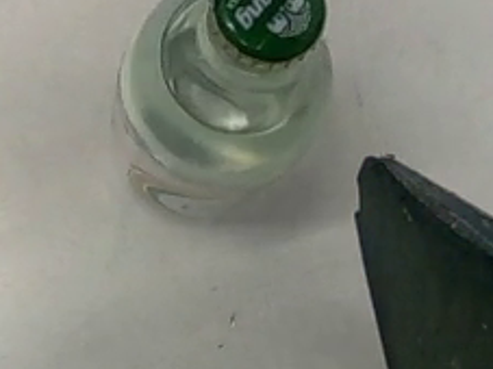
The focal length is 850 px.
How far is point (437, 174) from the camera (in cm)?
36.6
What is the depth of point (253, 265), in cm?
34.8
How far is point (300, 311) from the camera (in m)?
0.345
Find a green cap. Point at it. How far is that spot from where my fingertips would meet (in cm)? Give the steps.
Where the fingertips would meet: pixel (112, 171), depth ~ 14.9 cm
Green cap: pixel (268, 1), depth ~ 20.0 cm
Forward = object depth - fingertip depth = 20.0 - 14.9 = 5.1 cm
Right of the fingertips ~ 3.4 cm
Down from the fingertips ~ -3.4 cm
Distance = sqrt(forward**2 + right**2 + down**2) = sqrt(5.1**2 + 3.4**2 + (-3.4)**2) = 7.0 cm
